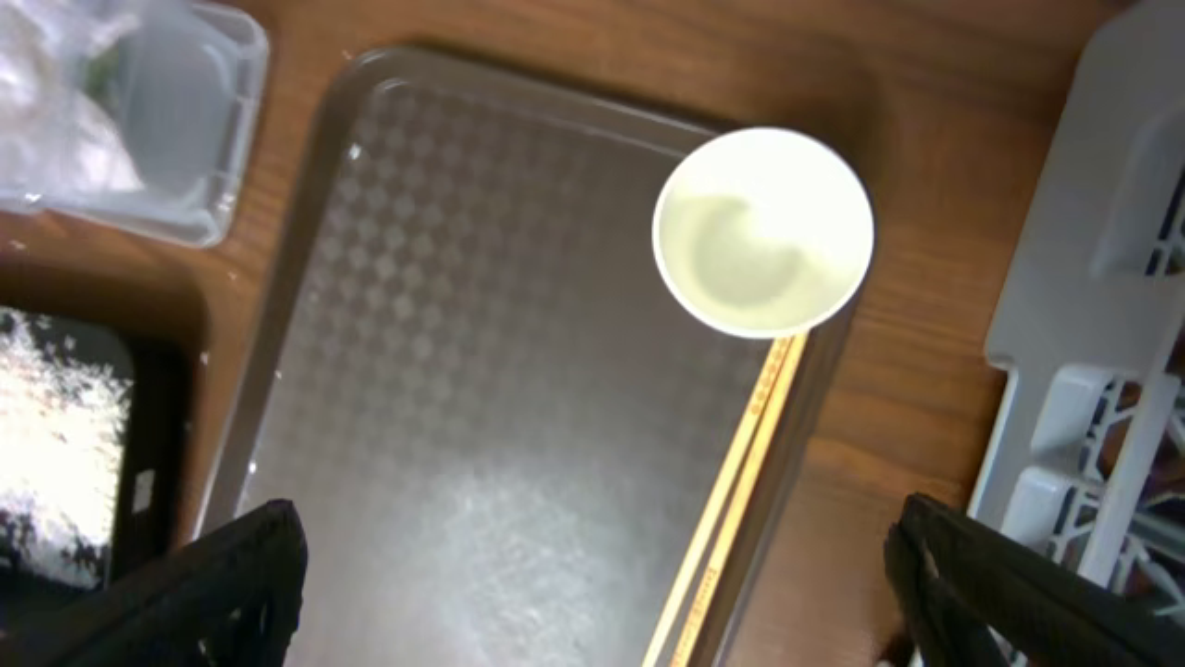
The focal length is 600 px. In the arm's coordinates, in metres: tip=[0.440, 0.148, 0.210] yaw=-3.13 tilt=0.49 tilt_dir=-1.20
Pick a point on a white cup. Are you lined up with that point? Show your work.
White cup: pixel (763, 212)
Going straight down, the gripper lands at: (668, 408)
Gap right in the image: about 0.041 m
Gap up in the image: about 0.084 m
Image right, in the arm's axes = (cos(yaw), sin(yaw)) = (cos(-3.13), sin(-3.13)) = (-1.000, -0.012)
Image up, in the arm's axes = (-sin(yaw), cos(yaw)) = (0.012, -1.000)
Move = gap right * image right + gap up * image up = 0.041 * (-1.000, -0.012) + 0.084 * (0.012, -1.000) = (-0.040, -0.084) m
Goal = tip + move = (0.440, 0.148) + (-0.040, -0.084) = (0.400, 0.064) m
Distance to move = sqrt((-0.040)^2 + (-0.084)^2) = 0.093 m
Lined up (within 0.02 m)? 0.093 >= 0.02, so no
